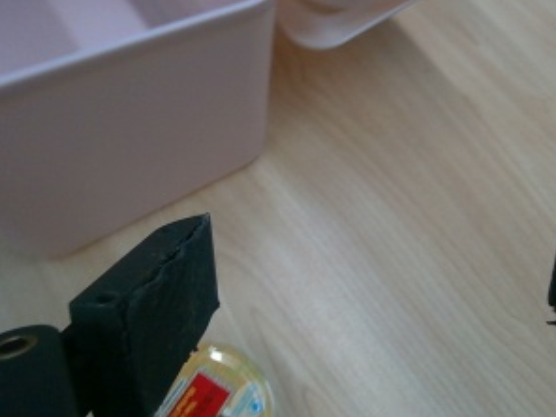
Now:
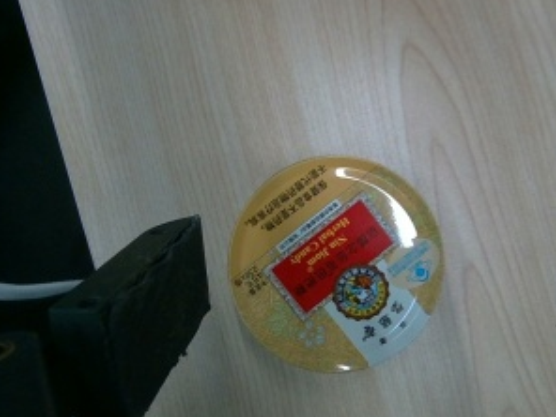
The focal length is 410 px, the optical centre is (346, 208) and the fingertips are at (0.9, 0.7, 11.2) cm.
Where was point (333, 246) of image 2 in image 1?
[188, 411]
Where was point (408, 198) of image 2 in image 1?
[233, 356]
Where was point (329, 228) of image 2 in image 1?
[182, 399]
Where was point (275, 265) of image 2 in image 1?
out of view
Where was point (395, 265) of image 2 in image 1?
[236, 408]
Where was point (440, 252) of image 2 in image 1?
[265, 386]
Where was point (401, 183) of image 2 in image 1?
[225, 348]
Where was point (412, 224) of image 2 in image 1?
[241, 374]
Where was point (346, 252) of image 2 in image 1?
[198, 412]
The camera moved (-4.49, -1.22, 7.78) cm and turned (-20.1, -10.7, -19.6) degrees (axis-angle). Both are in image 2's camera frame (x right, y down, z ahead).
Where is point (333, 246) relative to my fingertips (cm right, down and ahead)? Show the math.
In image 1: (188, 411)
Lens distortion: small
Corrected for the turn = (188, 411) rotated by (20.1, 10.7, 19.6) degrees = (251, 206)
Disparity in x = 251 − 333 = -82 px
Pixels from centre = 251 − 346 = -95 px
Depth = (focal length × move right − pixels from centre × move ahead) / disparity = (410 × (-4.49) − (-95) × 7.78) / (-82) = (-1840.9 − (-739.1)) / (-82) = -1101.8 / (-82) = 13.4 cm
Right of the camera = (x − centre x) × depth / focal length = (333 − 346) × 13.4 / 410 = -0.4 cm
Down from the camera = (y − centre y) × depth / focal length = (246 − 208) × 13.4 / 410 = 1.2 cm
From the fingertips = (right, down, depth) − fingertips = (-0.4, 1.2, 13.4) − (0.9, 0.7, 11.2) = (-1.3, 0.5, 2.2) cm
Between the fingers? no
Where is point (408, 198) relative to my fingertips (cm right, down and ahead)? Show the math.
In image 1: (233, 356)
Lens distortion: small
Corrected for the turn = (233, 356) rotated by (20.1, 10.7, 19.6) degrees = (299, 176)
Disparity in x = 299 − 408 = -109 px
Pixels from centre = 299 − 346 = -47 px
Depth = (focal length × move right − pixels from centre × move ahead) / disparity = (410 × (-4.49) − (-47) × 7.78) / (-109) = (-1840.9 − (-365.66)) / (-109) = -1475.24 / (-109) = 13.5 cm
Right of the camera = (x − centre x) × depth / focal length = (408 − 346) × 13.5 / 410 = 2.0 cm
Down from the camera = (y − centre y) × depth / focal length = (198 − 208) × 13.5 / 410 = -0.3 cm
From the fingertips = (right, down, depth) − fingertips = (2.0, -0.3, 13.5) − (0.9, 0.7, 11.2) = (1.1, -1.0, 2.3) cm
Between the fingers? no
